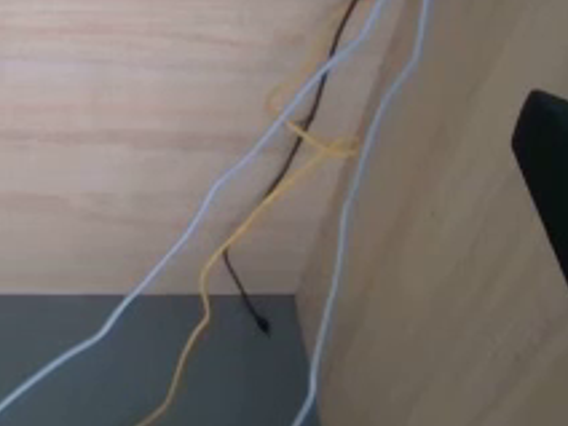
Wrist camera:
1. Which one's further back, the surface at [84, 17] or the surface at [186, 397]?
The surface at [186, 397]
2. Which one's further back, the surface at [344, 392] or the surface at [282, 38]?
The surface at [344, 392]
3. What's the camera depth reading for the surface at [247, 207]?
108.7 cm
